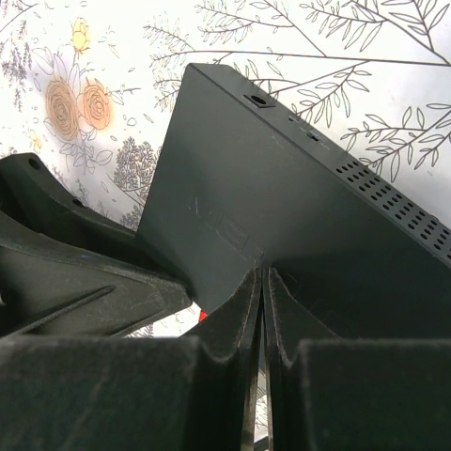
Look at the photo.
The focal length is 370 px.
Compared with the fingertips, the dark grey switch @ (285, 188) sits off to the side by 8 mm right.
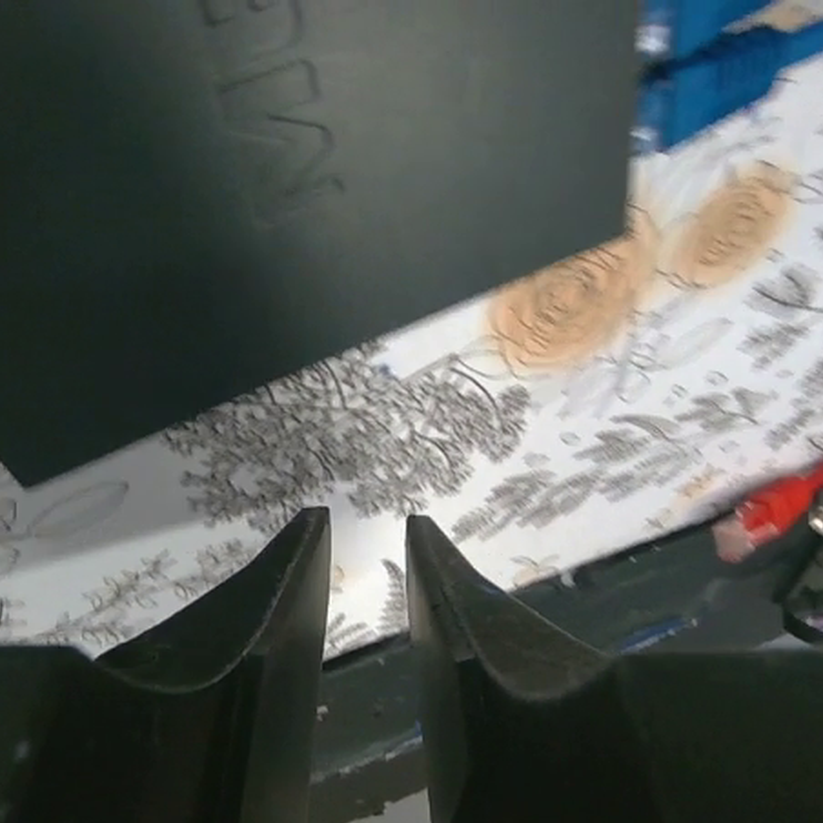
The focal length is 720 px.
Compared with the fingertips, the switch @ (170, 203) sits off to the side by 26 mm left.
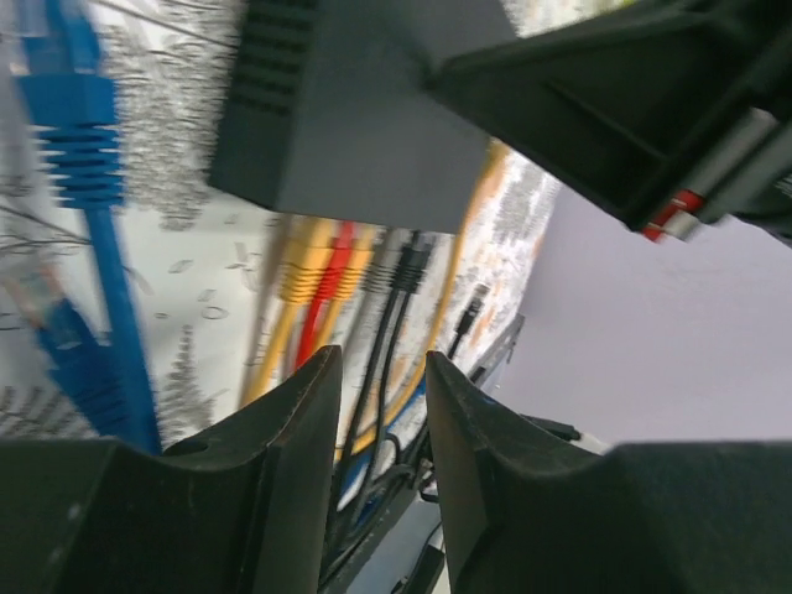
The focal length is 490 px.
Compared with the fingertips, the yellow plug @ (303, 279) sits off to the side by 27 mm left.
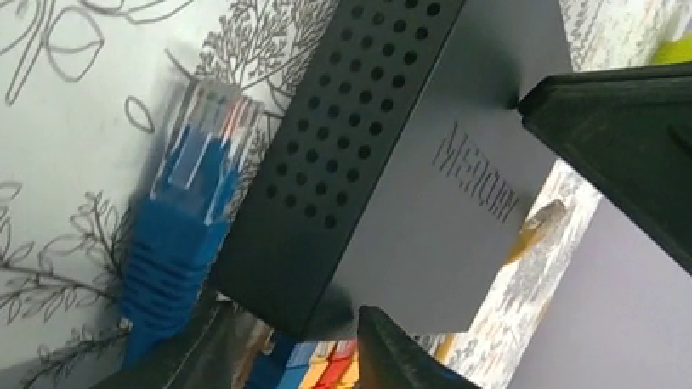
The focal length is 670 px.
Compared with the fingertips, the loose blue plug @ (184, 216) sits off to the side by 17 mm left.
